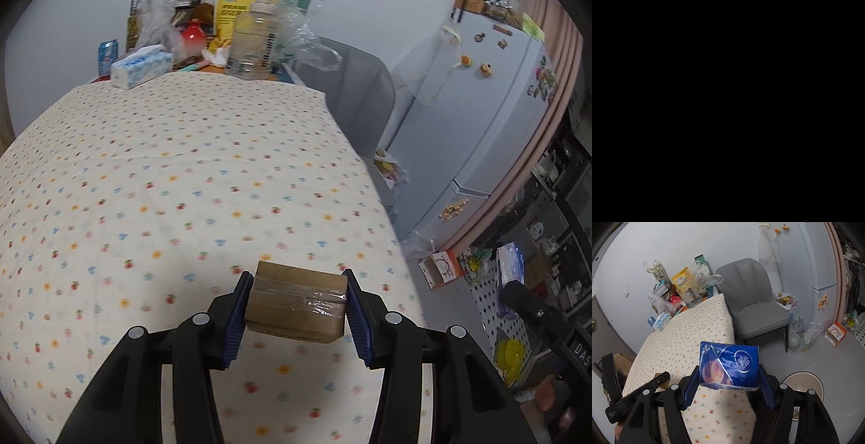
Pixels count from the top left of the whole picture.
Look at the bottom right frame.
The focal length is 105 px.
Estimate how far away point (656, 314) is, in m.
1.078
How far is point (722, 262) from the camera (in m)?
0.843
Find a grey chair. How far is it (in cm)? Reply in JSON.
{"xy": [752, 303], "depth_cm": 99.8}
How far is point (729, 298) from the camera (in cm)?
91.8
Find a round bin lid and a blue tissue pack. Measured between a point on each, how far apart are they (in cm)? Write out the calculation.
Round bin lid: pixel (803, 384), depth: about 44.4 cm
Blue tissue pack: pixel (728, 367), depth: about 11.2 cm
Difference across the image: about 48.6 cm
Depth difference = 44.4 - 11.2 = 33.2 cm
Total distance = sqrt(difference across the image^2 + depth difference^2) = sqrt(48.6^2 + 33.2^2) = 58.9 cm
